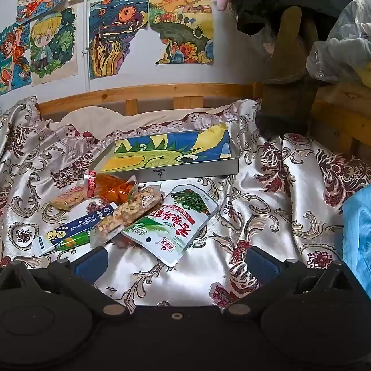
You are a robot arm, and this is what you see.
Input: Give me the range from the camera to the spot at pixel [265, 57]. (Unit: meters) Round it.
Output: 0.59 m
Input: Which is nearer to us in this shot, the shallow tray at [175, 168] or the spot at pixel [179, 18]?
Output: the shallow tray at [175, 168]
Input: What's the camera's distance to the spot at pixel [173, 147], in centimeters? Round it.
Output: 62 cm
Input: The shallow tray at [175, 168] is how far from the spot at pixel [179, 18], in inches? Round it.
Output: 27 in
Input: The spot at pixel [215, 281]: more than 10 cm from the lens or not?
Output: yes
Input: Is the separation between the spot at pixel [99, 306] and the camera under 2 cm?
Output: no
